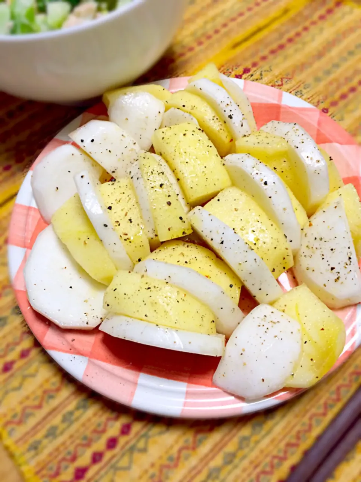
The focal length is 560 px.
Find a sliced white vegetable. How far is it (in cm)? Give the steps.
Location: (163, 336)
Edges: (101, 324), (223, 348)
Span in the image = sqrt((223 - 101)^2 + (348 - 324)^2) = 124 px
Real span: about 5.8 cm
Depth = focal length * real span / span in the image = 560 * 5.8 / 124 = 26.2 cm
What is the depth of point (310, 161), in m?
0.30
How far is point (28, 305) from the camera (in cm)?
29.6
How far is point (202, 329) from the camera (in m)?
0.27
